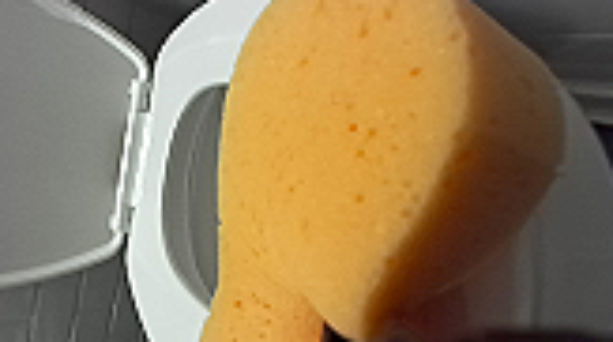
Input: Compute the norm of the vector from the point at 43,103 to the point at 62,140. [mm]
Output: 48
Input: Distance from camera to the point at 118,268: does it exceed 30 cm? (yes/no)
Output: Yes
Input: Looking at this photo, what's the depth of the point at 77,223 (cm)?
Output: 42.1
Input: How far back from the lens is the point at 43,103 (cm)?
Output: 38.5
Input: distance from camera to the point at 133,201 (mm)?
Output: 434
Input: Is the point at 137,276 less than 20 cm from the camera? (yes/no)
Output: No
